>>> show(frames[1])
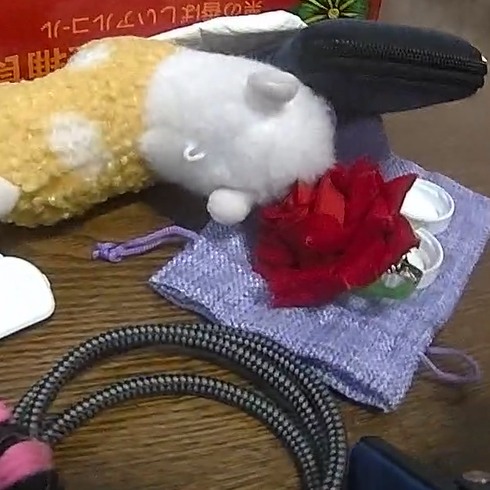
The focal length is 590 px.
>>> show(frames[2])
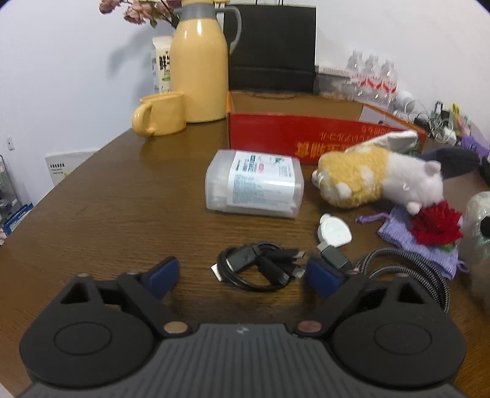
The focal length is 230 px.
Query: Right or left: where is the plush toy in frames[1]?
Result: left
